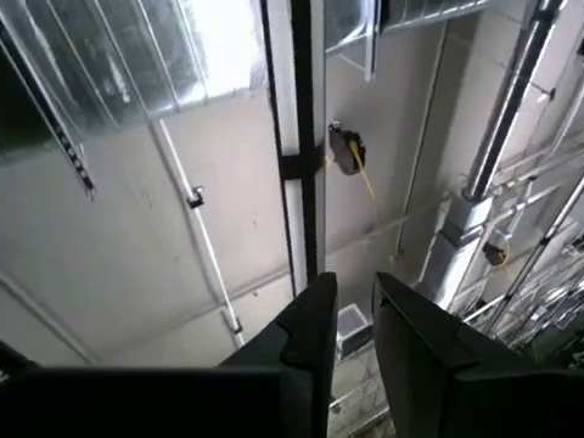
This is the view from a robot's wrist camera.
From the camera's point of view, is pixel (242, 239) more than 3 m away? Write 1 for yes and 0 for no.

0

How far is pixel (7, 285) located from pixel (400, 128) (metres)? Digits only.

2.28

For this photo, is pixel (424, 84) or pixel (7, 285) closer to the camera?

pixel (7, 285)

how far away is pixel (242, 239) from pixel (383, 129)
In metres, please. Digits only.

1.11

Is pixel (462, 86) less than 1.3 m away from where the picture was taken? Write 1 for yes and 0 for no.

0

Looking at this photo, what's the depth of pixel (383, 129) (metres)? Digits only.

2.46

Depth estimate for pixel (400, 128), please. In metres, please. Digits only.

2.51

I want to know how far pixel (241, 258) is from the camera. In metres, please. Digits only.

2.45

